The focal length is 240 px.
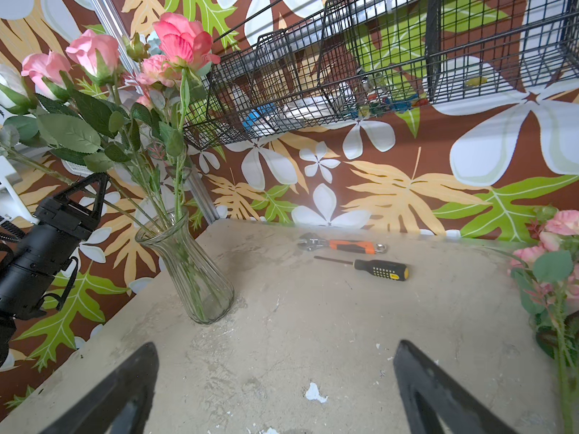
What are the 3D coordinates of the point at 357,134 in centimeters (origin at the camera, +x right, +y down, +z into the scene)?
(13.3, -15.2, 49.1)

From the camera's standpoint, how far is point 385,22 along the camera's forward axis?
0.367 meters

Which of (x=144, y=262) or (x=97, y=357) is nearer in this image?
(x=97, y=357)

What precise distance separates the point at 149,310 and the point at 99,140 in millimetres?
430

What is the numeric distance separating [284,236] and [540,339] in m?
0.471

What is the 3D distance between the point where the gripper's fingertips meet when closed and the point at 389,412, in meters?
0.294

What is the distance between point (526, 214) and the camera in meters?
0.428

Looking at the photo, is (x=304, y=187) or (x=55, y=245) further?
(x=304, y=187)

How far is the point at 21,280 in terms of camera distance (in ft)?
0.926

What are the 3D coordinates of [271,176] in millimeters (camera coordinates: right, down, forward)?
(-51, -104, 669)

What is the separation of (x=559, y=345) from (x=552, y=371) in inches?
1.13

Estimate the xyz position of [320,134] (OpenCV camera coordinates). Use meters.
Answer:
(0.066, -0.166, 0.530)

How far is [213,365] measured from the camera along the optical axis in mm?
416

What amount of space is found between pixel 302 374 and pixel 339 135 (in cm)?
41.1

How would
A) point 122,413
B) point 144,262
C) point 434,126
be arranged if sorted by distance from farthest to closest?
point 144,262
point 434,126
point 122,413

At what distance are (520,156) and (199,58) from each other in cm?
48.6

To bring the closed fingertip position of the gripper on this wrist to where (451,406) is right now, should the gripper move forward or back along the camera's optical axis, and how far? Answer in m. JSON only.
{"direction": "back", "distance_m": 0.026}

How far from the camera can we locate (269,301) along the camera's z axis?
0.493 m

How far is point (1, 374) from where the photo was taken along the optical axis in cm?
48.8

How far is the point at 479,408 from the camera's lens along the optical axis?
0.067 meters

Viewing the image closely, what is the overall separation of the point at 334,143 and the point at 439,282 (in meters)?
0.308

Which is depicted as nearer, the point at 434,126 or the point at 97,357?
the point at 434,126

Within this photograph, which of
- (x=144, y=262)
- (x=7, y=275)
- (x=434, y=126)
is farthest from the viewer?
(x=144, y=262)

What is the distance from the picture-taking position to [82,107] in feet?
0.917

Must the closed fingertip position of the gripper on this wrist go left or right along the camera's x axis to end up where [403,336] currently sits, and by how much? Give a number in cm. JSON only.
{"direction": "right", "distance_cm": 17.0}

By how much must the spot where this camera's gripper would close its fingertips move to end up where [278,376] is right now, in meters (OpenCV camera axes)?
(-0.013, 0.177, 0.276)

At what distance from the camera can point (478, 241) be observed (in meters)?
0.470
